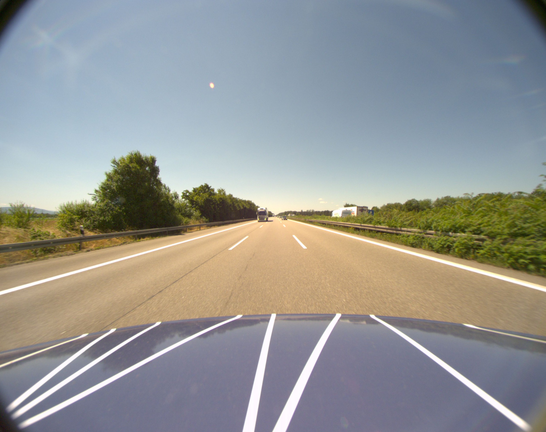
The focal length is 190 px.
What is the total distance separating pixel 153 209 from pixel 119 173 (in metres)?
4.74

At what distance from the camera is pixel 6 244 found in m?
8.84

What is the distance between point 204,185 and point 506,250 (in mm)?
38205

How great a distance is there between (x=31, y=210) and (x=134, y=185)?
21.3 feet

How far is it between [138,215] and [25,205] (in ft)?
22.7

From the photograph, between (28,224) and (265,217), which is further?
(265,217)

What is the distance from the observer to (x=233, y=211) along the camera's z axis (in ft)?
184

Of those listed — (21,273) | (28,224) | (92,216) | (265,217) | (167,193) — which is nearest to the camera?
(21,273)

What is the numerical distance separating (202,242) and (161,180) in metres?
12.9

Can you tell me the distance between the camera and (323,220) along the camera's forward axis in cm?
2616

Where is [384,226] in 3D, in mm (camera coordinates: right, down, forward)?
(6996, 528, 12095)

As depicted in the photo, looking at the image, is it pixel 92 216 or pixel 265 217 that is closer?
pixel 92 216

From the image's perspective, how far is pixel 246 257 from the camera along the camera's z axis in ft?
25.8

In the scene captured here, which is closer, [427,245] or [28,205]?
[427,245]

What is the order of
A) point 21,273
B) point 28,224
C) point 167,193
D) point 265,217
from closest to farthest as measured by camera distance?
point 21,273
point 28,224
point 167,193
point 265,217

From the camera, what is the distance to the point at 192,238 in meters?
15.6

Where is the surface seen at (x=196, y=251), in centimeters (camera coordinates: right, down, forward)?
(-389, 165, 963)

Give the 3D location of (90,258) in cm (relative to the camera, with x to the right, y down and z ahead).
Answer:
(-810, 180, 847)

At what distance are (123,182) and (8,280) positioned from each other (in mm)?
14162

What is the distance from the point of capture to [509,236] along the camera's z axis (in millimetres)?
5266

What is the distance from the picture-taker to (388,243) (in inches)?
392

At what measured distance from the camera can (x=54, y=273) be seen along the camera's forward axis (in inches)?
245

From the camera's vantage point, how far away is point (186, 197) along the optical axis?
34355 mm
